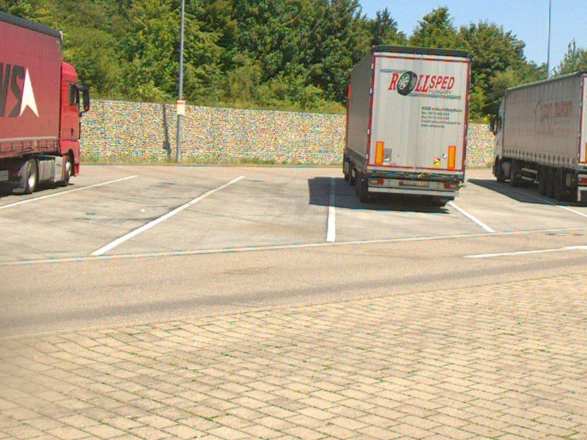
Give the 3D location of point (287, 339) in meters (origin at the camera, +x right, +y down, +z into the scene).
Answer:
(-0.04, 0.86, 7.93)

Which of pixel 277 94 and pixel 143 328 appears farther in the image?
pixel 277 94

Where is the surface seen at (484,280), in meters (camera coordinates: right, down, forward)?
(2.32, 0.71, 12.68)

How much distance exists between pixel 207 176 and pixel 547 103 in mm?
12765

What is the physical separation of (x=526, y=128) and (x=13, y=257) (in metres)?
28.2

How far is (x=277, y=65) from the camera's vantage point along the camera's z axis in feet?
187

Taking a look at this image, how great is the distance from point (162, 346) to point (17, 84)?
59.9ft

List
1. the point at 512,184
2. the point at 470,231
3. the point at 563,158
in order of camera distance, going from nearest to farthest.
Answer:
the point at 470,231 → the point at 563,158 → the point at 512,184

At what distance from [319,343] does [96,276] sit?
570 centimetres

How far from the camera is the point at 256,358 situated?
725 centimetres

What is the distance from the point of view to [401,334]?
8186 millimetres

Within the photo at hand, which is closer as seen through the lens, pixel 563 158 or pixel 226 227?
pixel 226 227

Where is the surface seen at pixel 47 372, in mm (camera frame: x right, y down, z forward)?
(-1527, 901, 6669)

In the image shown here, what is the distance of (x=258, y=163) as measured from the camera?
5053cm

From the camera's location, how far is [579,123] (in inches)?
1227

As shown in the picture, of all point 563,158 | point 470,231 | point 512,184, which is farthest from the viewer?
point 512,184

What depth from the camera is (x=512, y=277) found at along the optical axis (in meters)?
12.9

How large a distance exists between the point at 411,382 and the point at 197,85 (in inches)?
1828

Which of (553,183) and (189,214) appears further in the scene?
(553,183)

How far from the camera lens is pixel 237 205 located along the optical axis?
2603 cm

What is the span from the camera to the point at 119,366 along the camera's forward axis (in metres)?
6.90

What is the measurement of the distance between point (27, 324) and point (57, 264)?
17.8 feet

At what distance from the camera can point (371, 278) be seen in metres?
12.9
